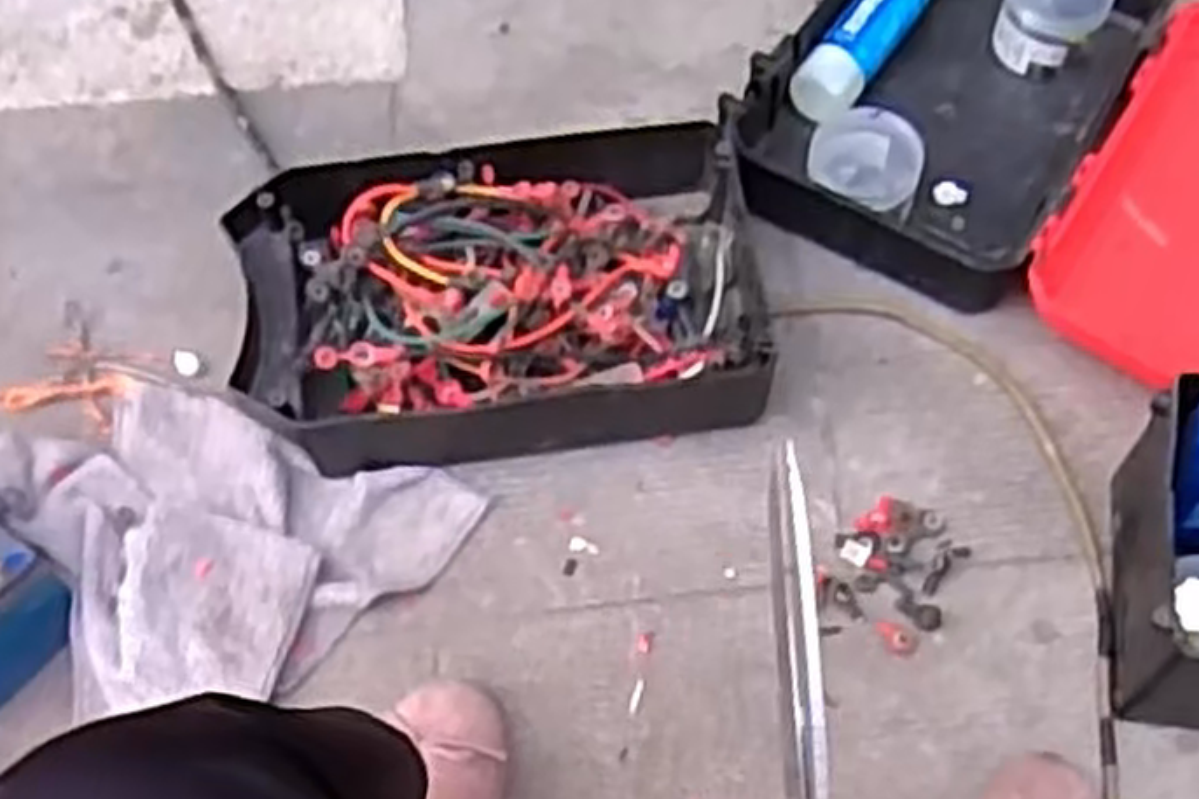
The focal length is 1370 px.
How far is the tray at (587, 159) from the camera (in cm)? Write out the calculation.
Endpoints: (229, 381), (769, 311)
Real size ≈ 39.8 cm
Size in pixels = sqrt((769 - 229)^2 + (381 - 311)^2) = 545 px
Depth = focal length * real size / size in pixels = 1370 * 39.8 / 545 = 100.0 cm
